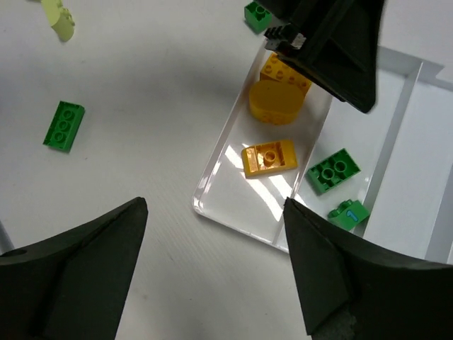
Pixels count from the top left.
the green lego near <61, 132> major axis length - 6.4 cm
